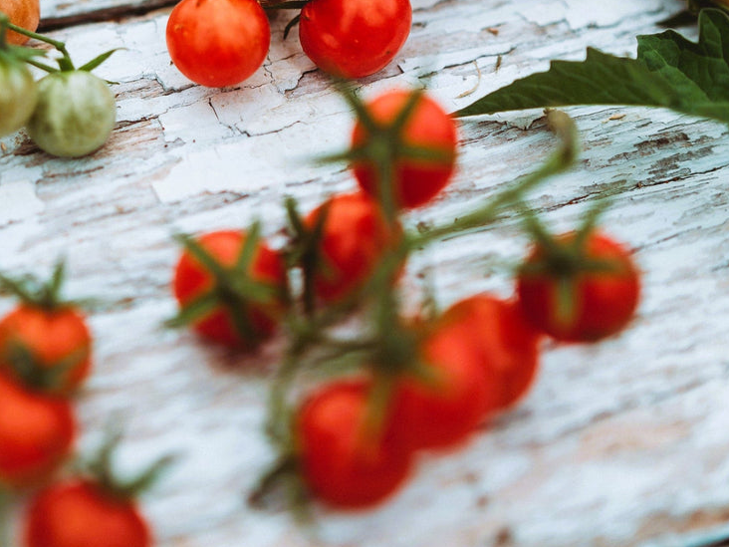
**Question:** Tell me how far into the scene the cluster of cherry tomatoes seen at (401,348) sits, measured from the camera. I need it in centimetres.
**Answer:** approx. 27.2 cm

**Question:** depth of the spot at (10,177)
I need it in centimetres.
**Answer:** approx. 34.3 cm

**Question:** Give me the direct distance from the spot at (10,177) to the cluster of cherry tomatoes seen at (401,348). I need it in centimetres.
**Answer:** approx. 11.1 cm

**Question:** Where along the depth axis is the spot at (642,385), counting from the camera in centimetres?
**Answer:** approx. 31.6 cm

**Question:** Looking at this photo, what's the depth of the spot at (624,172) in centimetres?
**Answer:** approx. 35.0 cm

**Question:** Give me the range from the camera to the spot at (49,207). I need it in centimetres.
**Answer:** approx. 33.8 cm

